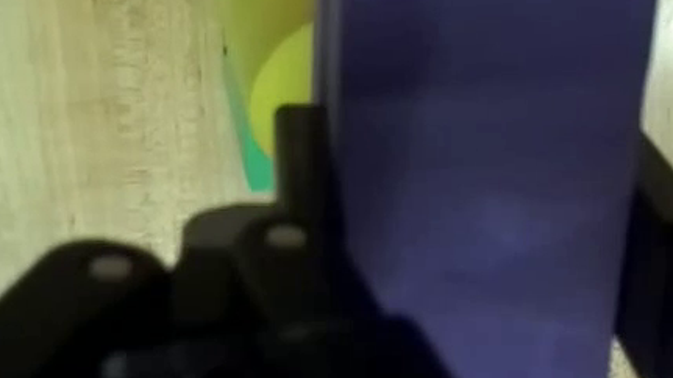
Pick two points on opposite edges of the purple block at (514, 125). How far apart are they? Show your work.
True size ≈ 3.9 cm
Opposite edges: (326, 118), (640, 130)
Apparent size = √((640 - 326)² + (130 - 118)²) = 314 px
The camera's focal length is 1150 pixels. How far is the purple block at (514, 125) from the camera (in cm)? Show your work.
Depth = focal length · true size / apparent size = 1150 · 3.9 / 314 = 14.3 cm
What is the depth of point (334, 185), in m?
0.14
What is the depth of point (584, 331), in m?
0.15
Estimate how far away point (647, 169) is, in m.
0.15
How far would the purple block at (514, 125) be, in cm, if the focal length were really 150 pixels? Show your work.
Depth = focal length · true size / apparent size = 150 · 3.9 / 314 = 1.9 cm
